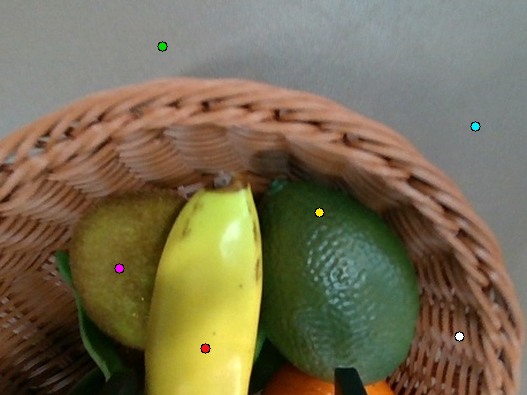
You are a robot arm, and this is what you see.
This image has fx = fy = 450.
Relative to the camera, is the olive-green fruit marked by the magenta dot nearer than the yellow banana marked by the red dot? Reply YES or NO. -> NO
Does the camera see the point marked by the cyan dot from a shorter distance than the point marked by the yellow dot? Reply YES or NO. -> NO
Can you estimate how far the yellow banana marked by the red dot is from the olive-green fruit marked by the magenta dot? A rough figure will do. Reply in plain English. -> Straight-line distance, the olive-green fruit marked by the magenta dot to the yellow banana marked by the red dot: 46 mm.
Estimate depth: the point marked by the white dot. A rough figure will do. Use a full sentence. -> Relative to the camera, the point marked by the white dot sits at a depth of 176 mm.
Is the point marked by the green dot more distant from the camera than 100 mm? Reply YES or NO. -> YES
